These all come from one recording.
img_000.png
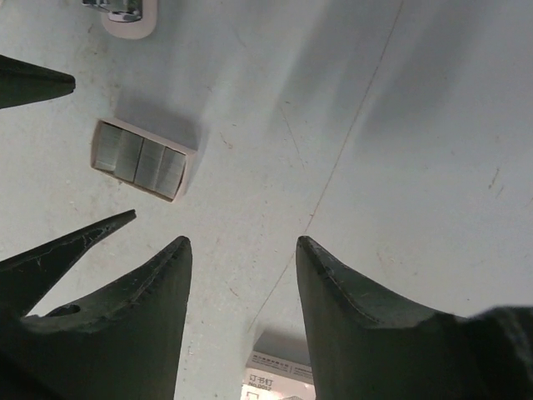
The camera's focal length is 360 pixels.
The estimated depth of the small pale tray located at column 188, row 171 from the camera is 8 inches.
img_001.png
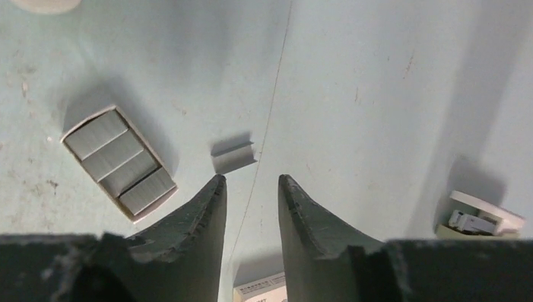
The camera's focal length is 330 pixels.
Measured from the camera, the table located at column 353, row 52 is 9 inches away.
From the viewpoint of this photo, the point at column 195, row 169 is 8 inches away.
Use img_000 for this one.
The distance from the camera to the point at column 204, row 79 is 7 inches.
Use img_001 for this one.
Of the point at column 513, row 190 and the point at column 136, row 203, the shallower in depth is the point at column 136, row 203.
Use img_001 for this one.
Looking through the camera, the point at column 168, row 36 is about 7 inches away.
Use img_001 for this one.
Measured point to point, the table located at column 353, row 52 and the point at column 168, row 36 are 5 inches apart.
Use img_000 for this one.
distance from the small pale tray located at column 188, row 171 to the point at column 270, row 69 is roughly 3 inches
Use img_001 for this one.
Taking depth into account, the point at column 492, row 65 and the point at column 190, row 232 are 13 inches apart.
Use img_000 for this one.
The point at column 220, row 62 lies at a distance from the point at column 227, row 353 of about 7 inches.
